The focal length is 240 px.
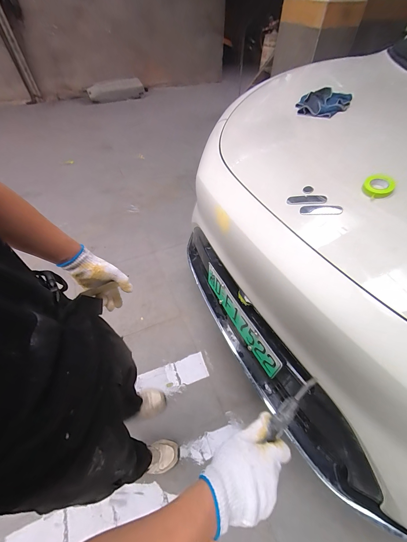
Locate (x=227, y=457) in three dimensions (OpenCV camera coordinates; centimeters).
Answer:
(3.6, 27.3, 34.9)

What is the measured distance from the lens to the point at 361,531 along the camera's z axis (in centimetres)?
83.7

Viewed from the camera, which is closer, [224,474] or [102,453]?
[224,474]

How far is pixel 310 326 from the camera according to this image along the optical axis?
0.567 metres

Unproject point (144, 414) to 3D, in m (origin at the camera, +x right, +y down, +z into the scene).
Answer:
(-0.269, 0.655, 1.090)

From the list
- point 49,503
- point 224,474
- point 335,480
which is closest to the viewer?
point 224,474

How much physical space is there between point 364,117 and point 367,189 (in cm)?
49.8

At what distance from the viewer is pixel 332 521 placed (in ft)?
2.869

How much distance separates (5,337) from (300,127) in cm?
110.3

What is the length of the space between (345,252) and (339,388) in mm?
361

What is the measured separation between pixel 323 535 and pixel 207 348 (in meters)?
0.818

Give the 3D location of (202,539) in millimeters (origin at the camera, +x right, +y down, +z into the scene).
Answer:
(-1, 312, 278)

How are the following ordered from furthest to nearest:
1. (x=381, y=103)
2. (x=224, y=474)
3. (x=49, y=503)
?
(x=381, y=103) → (x=49, y=503) → (x=224, y=474)

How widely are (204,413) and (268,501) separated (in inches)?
34.68

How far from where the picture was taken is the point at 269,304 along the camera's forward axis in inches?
27.58

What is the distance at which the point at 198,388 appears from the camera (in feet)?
4.014

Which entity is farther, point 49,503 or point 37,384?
point 49,503

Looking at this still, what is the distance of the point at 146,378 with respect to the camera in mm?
1206

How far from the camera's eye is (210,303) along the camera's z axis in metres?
1.171

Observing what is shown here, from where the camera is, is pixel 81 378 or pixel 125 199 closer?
pixel 81 378

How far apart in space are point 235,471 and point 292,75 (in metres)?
1.414

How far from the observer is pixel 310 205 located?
62.2 centimetres

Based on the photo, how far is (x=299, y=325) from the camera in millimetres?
605
